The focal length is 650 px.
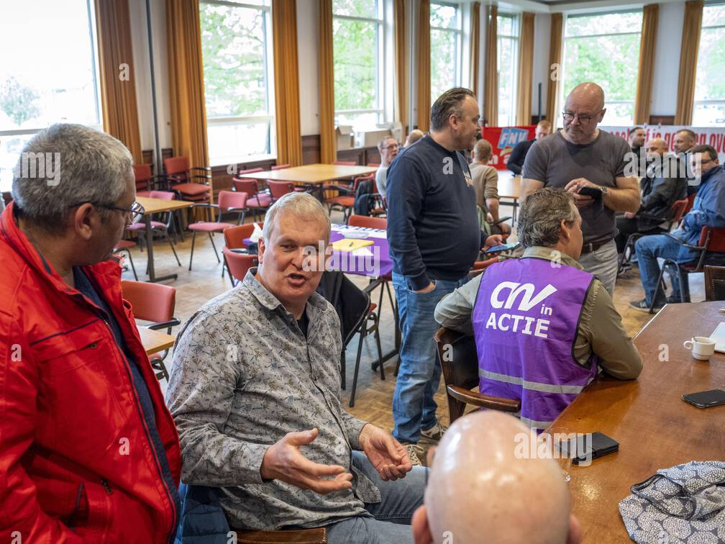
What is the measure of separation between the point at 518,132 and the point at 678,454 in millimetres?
10841

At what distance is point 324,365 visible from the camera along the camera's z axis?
1.76 metres

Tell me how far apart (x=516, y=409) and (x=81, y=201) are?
5.26 ft

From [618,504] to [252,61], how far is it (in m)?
9.79

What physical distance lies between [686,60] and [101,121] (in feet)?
41.3

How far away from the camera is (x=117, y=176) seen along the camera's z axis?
125cm

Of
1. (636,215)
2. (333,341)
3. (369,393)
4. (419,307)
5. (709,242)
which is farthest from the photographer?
(636,215)

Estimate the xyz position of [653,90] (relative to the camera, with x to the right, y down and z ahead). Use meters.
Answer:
(6.71, -4.18, 15.35)

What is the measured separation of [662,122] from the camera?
1529 centimetres

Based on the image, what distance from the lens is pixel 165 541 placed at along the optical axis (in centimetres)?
138

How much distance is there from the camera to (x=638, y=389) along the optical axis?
2076 millimetres

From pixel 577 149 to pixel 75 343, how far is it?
2857 millimetres

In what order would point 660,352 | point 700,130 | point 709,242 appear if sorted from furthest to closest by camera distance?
point 700,130 → point 709,242 → point 660,352

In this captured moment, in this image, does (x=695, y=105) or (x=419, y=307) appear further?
(x=695, y=105)

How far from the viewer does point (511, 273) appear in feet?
7.36

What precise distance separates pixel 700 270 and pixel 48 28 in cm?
742

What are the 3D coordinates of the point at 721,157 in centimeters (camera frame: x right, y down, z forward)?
(534, -170, 990)

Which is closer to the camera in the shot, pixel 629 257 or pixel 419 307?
pixel 419 307

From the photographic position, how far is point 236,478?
4.77ft

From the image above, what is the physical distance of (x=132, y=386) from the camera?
1.32m

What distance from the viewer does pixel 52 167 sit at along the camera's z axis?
1186 millimetres

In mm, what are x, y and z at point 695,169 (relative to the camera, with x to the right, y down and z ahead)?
(2653, -813, 5287)

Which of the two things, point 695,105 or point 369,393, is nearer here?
point 369,393
